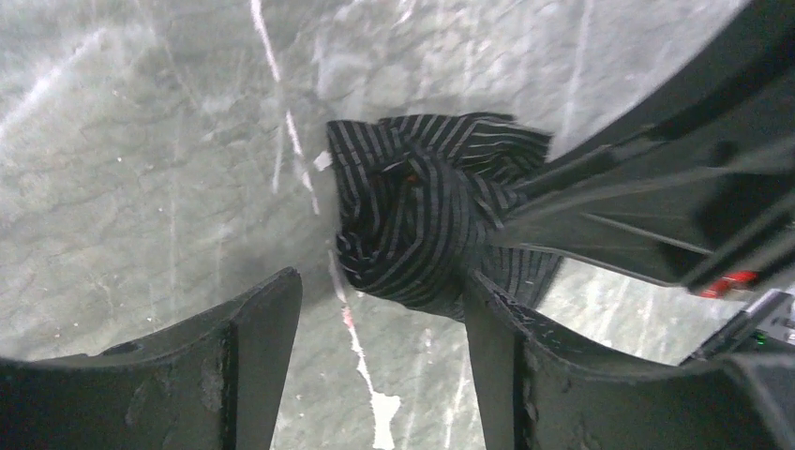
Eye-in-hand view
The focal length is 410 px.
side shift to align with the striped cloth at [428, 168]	1.8 cm to the right
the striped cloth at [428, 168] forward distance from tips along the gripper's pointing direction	3.8 cm
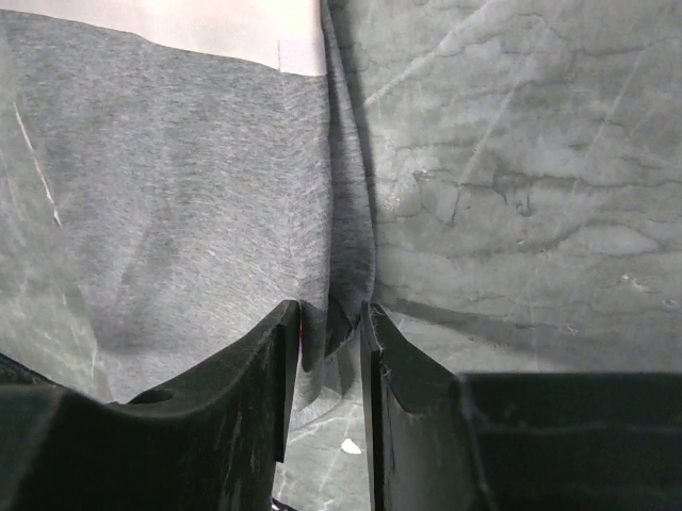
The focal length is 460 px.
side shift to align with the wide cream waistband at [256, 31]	2.1 cm to the left
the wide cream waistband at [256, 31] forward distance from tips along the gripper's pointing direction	5.2 cm
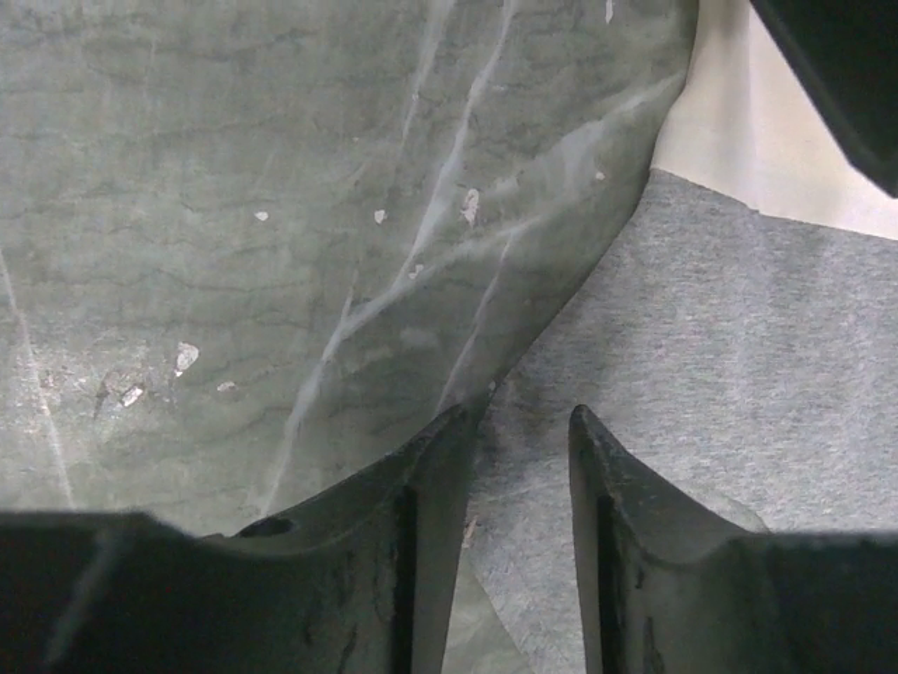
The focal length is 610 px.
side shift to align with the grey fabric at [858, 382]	11.3 cm to the right
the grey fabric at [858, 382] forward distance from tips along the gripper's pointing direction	3.8 cm
